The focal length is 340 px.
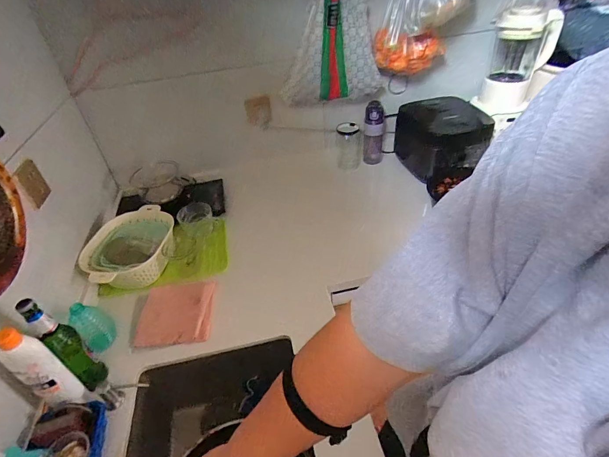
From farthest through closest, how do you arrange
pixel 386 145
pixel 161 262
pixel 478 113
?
pixel 386 145 > pixel 478 113 > pixel 161 262

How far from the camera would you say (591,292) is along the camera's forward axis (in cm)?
20.9

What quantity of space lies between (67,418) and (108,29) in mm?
983

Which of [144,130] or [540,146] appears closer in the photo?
[540,146]

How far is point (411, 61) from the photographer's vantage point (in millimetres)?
1192

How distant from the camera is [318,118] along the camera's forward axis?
49.59 inches

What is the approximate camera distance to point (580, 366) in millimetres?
208

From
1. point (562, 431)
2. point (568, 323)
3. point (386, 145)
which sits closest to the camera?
point (568, 323)

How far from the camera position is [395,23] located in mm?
1103

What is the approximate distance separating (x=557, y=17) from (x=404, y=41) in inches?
21.29

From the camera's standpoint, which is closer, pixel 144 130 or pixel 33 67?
pixel 33 67

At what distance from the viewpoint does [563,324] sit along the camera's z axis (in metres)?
0.221

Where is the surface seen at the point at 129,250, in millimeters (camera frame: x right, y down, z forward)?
(-507, 63, 989)

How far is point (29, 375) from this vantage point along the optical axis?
0.593 meters

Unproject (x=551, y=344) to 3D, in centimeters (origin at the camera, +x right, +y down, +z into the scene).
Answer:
(15.5, 7.3, 22.0)

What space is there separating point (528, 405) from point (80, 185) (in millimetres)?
1310

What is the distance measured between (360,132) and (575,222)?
1160mm

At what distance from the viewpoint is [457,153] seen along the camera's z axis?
1.138 m

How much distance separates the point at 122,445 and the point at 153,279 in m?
0.386

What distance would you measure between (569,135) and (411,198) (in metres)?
1.373

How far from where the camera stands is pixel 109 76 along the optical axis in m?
1.084

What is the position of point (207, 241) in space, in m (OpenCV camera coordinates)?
(-0.297, 0.040, 1.054)

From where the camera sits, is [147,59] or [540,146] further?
[147,59]
